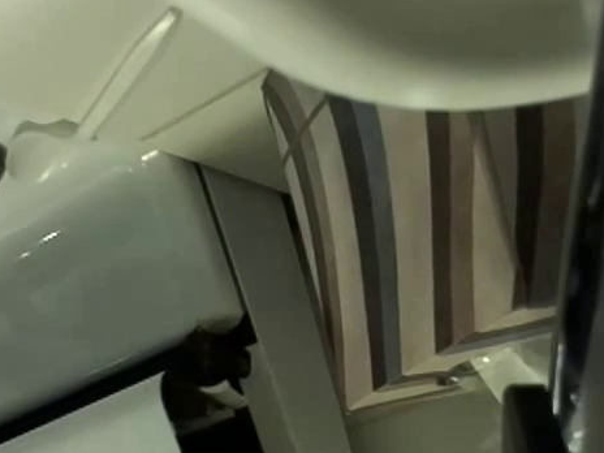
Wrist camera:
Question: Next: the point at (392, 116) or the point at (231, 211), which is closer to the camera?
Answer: It looks like the point at (392, 116) is nearer.

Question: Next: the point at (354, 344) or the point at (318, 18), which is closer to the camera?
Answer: It looks like the point at (318, 18) is nearer.

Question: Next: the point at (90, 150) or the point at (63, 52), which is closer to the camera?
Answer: It looks like the point at (63, 52) is nearer.

